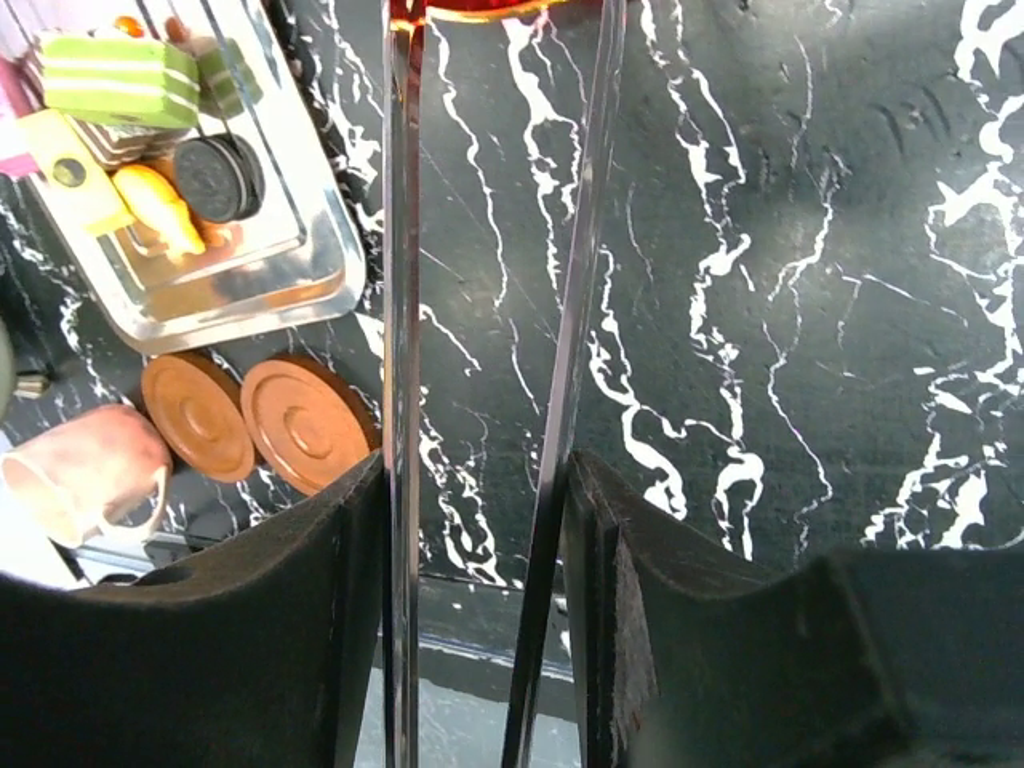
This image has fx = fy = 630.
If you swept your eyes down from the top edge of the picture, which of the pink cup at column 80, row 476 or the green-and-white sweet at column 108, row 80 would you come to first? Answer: The green-and-white sweet.
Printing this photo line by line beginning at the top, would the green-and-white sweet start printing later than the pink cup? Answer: No.
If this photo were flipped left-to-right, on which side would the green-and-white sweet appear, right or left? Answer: Right.
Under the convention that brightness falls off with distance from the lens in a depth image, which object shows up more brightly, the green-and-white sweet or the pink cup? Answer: The green-and-white sweet.
